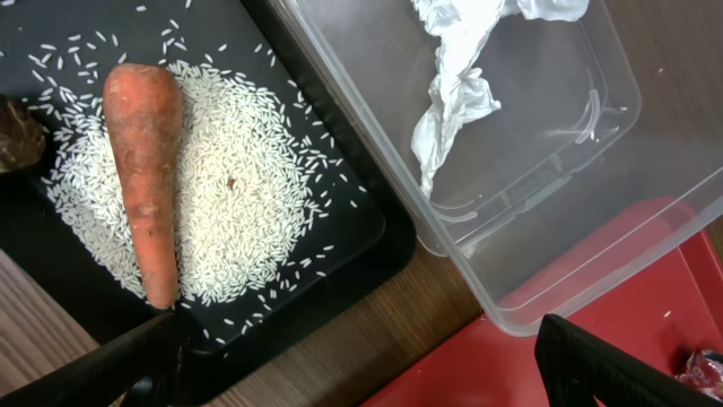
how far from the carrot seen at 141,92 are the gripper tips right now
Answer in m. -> 0.168 m
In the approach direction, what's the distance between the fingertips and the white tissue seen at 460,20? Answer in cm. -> 15.7 cm
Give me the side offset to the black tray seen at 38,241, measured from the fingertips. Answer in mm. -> Left 191 mm
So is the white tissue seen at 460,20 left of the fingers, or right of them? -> Right
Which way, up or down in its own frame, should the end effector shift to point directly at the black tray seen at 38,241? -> Down
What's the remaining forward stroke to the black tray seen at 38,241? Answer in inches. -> 4.4 in
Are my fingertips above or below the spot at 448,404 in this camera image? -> Above
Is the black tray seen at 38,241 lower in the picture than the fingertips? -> No
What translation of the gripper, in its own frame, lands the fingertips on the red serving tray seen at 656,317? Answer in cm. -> Right 25.2 cm, down 15.0 cm and forward 16.5 cm
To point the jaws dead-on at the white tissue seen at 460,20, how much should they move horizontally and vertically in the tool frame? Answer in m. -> Right 0.055 m and up 0.074 m
